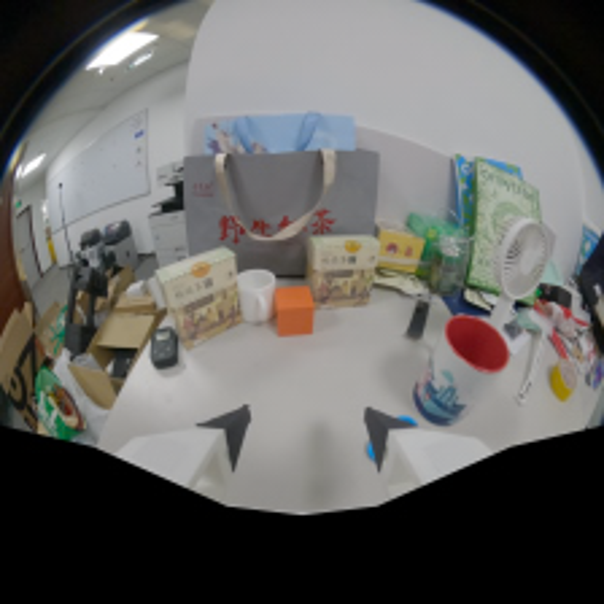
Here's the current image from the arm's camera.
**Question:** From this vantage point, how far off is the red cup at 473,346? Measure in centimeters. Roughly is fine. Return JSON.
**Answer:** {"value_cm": 21}

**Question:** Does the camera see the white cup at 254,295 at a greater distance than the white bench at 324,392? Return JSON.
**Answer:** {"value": true}

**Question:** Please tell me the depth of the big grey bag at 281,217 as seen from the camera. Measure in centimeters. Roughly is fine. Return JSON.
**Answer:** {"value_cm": 32}

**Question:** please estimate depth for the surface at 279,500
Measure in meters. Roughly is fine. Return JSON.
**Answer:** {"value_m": 0.14}

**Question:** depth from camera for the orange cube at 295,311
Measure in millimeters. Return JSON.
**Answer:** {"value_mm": 296}

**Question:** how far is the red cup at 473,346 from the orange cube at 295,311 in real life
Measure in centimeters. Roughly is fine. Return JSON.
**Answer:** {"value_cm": 22}

